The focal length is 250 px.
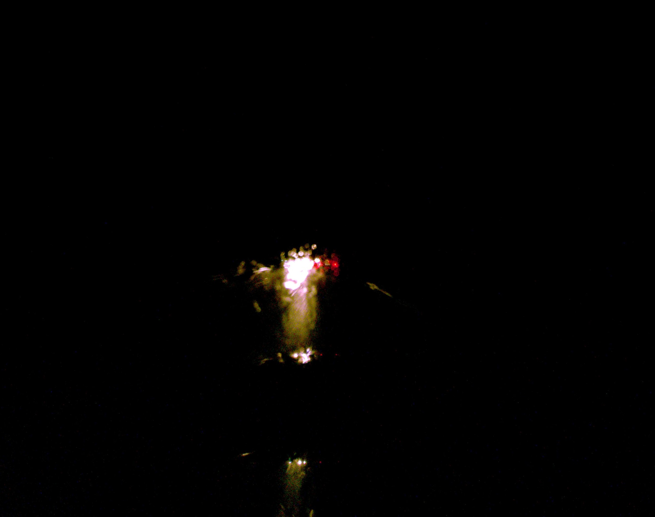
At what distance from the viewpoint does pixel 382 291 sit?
32.5 ft

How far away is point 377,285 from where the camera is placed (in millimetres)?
12161

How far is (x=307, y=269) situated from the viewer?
3259 centimetres

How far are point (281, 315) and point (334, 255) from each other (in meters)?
16.9

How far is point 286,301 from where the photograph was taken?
28.5 ft

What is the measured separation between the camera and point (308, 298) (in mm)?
9187

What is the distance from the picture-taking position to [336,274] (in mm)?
23226

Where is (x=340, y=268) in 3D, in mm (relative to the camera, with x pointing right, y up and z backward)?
(760, -1076, -23509)

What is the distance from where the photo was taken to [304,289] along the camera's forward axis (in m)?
12.1

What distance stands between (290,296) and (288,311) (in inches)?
118

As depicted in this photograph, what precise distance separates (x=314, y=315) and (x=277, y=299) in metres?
3.18

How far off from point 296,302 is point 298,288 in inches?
162

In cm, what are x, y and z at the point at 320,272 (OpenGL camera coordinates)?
(-112, -143, -2337)

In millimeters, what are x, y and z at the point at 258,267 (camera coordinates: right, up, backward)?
(-12026, -1774, -40267)

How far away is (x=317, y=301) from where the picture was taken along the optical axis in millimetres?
8463

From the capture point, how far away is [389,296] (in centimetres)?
915
